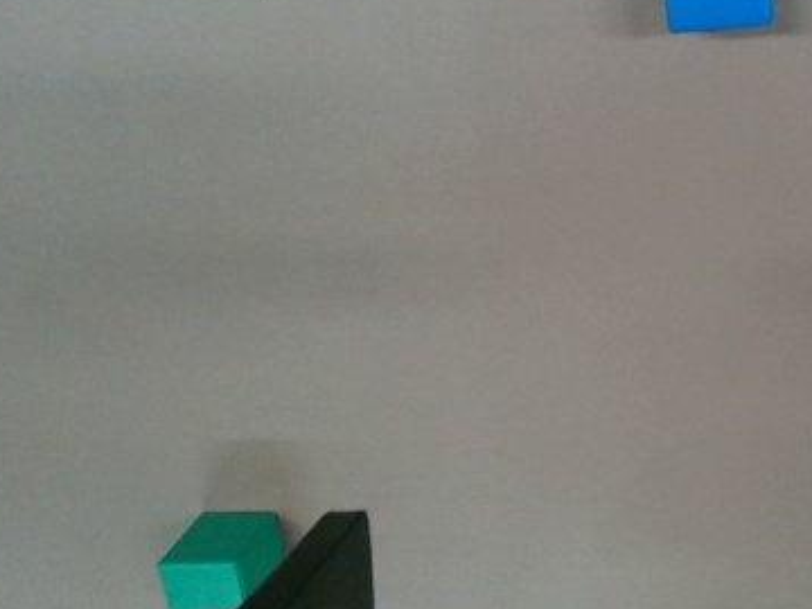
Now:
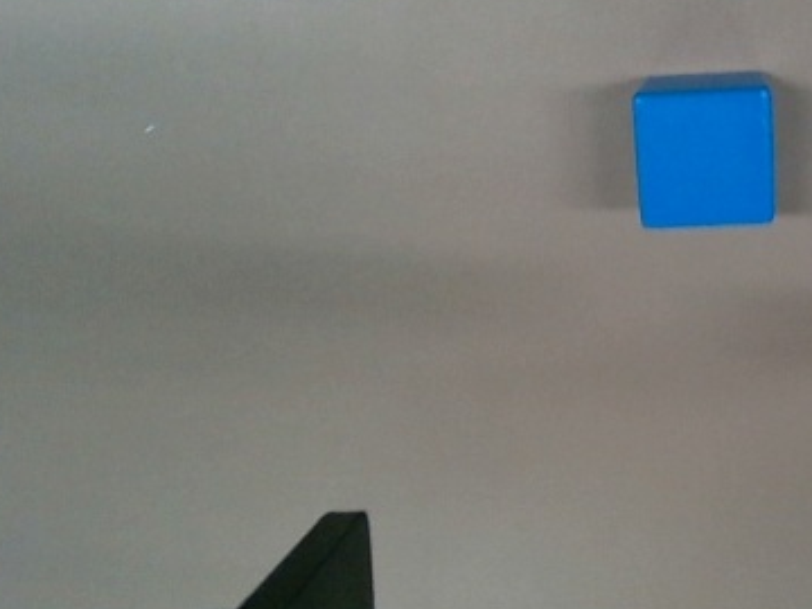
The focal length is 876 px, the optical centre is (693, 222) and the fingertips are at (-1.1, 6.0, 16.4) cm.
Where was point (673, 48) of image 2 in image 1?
out of view
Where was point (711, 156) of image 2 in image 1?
out of view
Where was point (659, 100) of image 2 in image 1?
out of view
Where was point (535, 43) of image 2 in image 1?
out of view
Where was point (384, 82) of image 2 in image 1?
out of view
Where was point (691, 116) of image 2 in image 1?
out of view
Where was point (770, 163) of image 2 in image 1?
out of view
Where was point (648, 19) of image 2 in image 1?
out of view
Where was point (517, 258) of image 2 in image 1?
[567, 79]
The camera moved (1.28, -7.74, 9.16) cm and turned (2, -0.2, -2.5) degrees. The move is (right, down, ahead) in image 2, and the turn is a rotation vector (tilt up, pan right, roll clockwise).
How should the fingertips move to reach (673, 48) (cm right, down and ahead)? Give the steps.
In image 1: out of view, so can't triangulate
Estimated depth ≈ 35.0 cm
Right of the camera = (x − centre x) × depth ÷ focal length = (673 − 693) × 35.0 ÷ 876 = -0.8 cm
Down from the camera = (y − centre y) × depth ÷ focal length = (48 − 222) × 35.0 ÷ 876 = -7.0 cm
From the fingertips = (right, down, depth) − fingertips = (-0.8, -7.0, 35.0) − (-1.1, 6.0, 16.4) = (0.3, -13.0, 18.6) cm
Is that point where the fingertips would close? no
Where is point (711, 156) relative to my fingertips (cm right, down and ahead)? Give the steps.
In image 1: out of view, so can't triangulate
Estimated depth ≈ 31.2 cm
Right of the camera = (x − centre x) × depth ÷ focal length = (711 − 693) × 31.2 ÷ 876 = 0.6 cm
Down from the camera = (y − centre y) × depth ÷ focal length = (156 − 222) × 31.2 ÷ 876 = -2.4 cm
From the fingertips = (right, down, depth) − fingertips = (0.6, -2.4, 31.2) − (-1.1, 6.0, 16.4) = (1.7, -8.4, 14.8) cm
Is that point where the fingertips would close? no
